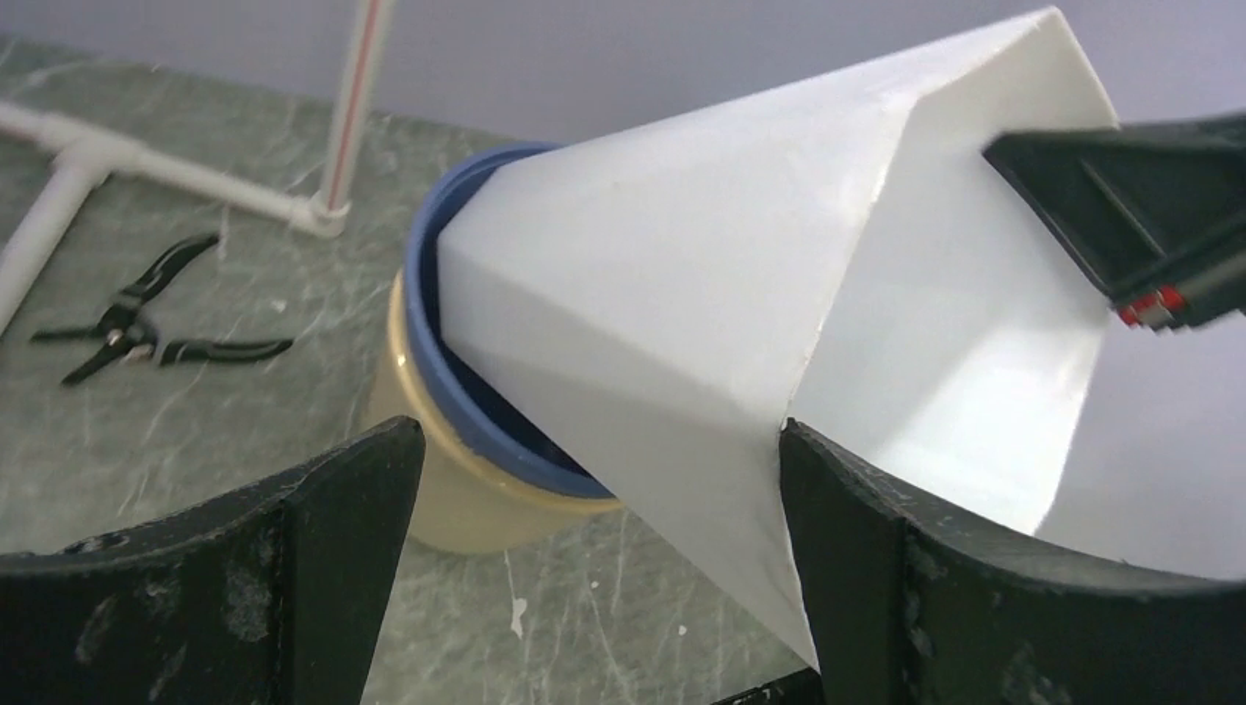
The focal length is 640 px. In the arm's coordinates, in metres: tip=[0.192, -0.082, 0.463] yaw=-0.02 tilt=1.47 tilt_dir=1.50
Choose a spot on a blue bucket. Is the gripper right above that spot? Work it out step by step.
Blue bucket: at (500, 434)
Going straight down, the gripper lands at: (323, 654)
Offset right in the image ~ 0.031 m
Offset up in the image ~ 0.079 m
Image right, in the arm's axes = (cos(yaw), sin(yaw)) = (cos(-0.02), sin(-0.02)) = (1.000, -0.020)
Image up, in the arm's axes = (-sin(yaw), cos(yaw)) = (0.020, 1.000)
Move = offset right * image right + offset up * image up = 0.031 * (1.000, -0.020) + 0.079 * (0.020, 1.000) = (0.033, 0.078) m
Goal = tip + move = (0.192, -0.082) + (0.033, 0.078) = (0.225, -0.004) m
Distance to move = sqrt(0.033**2 + 0.078**2) = 0.085 m
Lined up (within 0.02 m)? 0.085 >= 0.02, so no
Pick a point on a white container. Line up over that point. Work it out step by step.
White container: at (767, 260)
Going straight down, the gripper lands at: (323, 654)
Offset right in the image ~ 0.034 m
Offset up in the image ~ 0.046 m
Image right, in the arm's axes = (cos(yaw), sin(yaw)) = (cos(-0.02), sin(-0.02)) = (1.000, -0.020)
Image up, in the arm's axes = (-sin(yaw), cos(yaw)) = (0.020, 1.000)
Move = offset right * image right + offset up * image up = 0.034 * (1.000, -0.020) + 0.046 * (0.020, 1.000) = (0.035, 0.045) m
Goal = tip + move = (0.192, -0.082) + (0.035, 0.045) = (0.227, -0.037) m
Distance to move = sqrt(0.035**2 + 0.045**2) = 0.057 m
Lined up to begin with (within 0.02 m)? 0.057 >= 0.02, so no
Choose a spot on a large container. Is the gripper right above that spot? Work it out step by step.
Large container: at (507, 491)
Going straight down, the gripper lands at: (323, 654)
Offset right in the image ~ 0.052 m
Offset up in the image ~ 0.064 m
Image right, in the arm's axes = (cos(yaw), sin(yaw)) = (cos(-0.02), sin(-0.02)) = (1.000, -0.020)
Image up, in the arm's axes = (-sin(yaw), cos(yaw)) = (0.020, 1.000)
Move = offset right * image right + offset up * image up = 0.052 * (1.000, -0.020) + 0.064 * (0.020, 1.000) = (0.053, 0.063) m
Goal = tip + move = (0.192, -0.082) + (0.053, 0.063) = (0.245, -0.019) m
Distance to move = sqrt(0.053**2 + 0.063**2) = 0.082 m
Lined up (within 0.02 m)? 0.082 >= 0.02, so no
